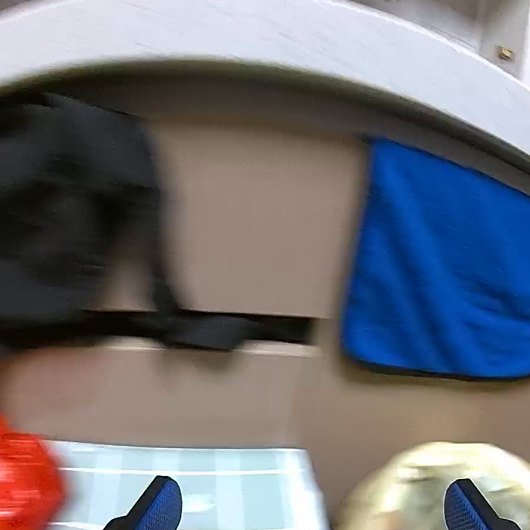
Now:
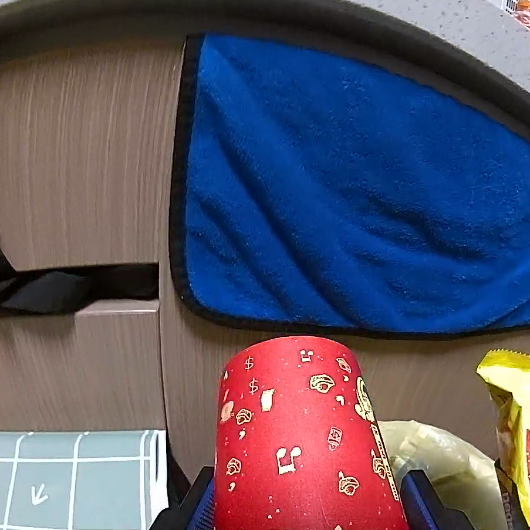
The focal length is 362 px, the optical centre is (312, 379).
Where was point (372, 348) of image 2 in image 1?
[463, 388]
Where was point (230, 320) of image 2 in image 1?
[371, 366]
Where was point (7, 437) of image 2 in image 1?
[151, 452]
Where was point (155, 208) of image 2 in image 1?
[327, 276]
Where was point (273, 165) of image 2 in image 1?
[420, 256]
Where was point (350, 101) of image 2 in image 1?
[472, 208]
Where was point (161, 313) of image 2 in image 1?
[317, 358]
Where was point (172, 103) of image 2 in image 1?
[349, 194]
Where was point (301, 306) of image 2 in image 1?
[425, 358]
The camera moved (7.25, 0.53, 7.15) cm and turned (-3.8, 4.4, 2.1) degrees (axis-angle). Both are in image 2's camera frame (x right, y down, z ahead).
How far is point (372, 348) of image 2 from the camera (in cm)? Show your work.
Match in image 1: (463, 388)
Lens distortion: too large to triangulate
Estimated depth: about 27.1 cm
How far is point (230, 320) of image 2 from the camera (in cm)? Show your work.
Match in image 1: (371, 366)
Lens distortion: small
Without the rotation = (371, 366) rotated by (3.8, -4.4, -2.1) degrees = (342, 340)
Shift in x = 342 - 230 = 112 px
Pixels from centre = 342 - 312 = 30 px
Depth = (focal length * move right - pixels from centre * move ahead) / shift = (362 * 7.25 - 30 * 7.15) / 112 = (2624.5 - 214.5) / 112 = 2410 / 112 = 21.5 cm
